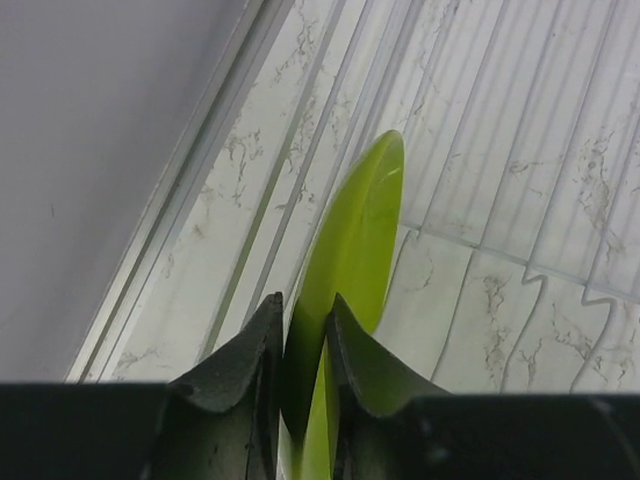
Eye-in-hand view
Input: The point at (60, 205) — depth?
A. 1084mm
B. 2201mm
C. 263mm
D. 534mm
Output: C
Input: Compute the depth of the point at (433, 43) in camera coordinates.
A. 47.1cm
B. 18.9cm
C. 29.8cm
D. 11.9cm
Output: C
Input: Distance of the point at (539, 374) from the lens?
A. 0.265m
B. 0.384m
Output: A
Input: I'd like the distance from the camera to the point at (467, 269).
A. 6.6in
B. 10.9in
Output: B
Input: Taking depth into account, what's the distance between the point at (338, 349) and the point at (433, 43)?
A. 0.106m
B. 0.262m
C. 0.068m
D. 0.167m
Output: B
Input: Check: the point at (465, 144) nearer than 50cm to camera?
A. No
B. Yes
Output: B
